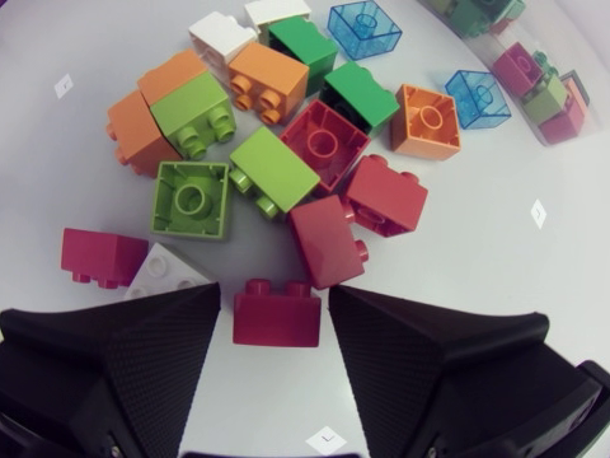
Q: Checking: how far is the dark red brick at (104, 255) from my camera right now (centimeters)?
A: Approx. 9.6 cm.
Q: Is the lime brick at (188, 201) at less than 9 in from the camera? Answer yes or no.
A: Yes.
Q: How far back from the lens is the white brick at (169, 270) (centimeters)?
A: Approx. 11.1 cm.
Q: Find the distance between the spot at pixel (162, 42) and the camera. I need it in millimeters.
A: Approx. 142 mm.
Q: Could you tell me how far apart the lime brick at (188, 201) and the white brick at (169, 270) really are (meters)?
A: Approx. 0.032 m.
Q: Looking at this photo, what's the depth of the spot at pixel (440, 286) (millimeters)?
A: Approx. 140 mm.
